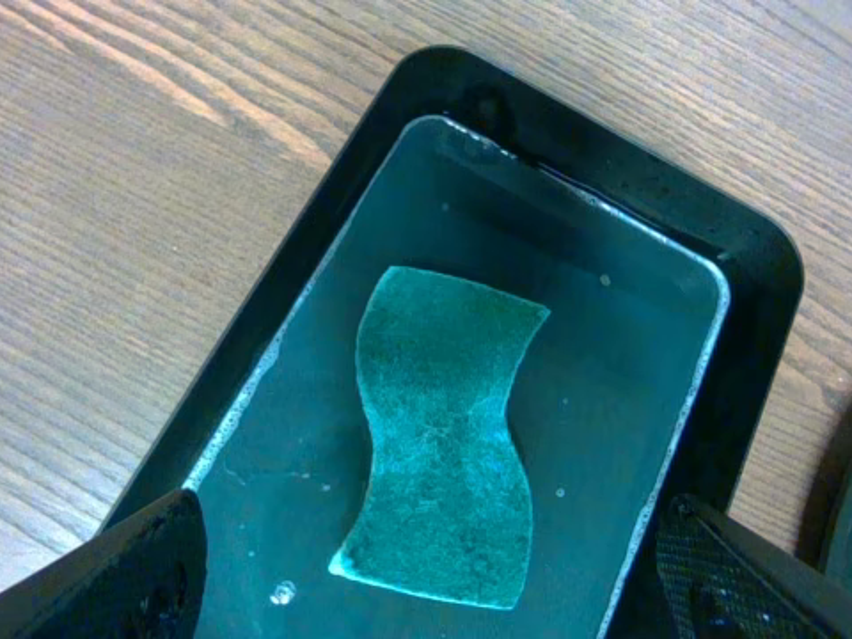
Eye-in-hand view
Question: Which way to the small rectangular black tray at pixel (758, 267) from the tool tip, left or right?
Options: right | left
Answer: right

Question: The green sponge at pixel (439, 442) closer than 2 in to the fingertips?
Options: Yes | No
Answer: No

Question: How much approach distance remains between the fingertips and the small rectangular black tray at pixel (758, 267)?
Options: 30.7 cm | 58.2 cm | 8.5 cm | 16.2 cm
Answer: 16.2 cm

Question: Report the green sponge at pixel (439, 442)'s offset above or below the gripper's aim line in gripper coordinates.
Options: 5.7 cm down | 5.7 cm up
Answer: 5.7 cm down

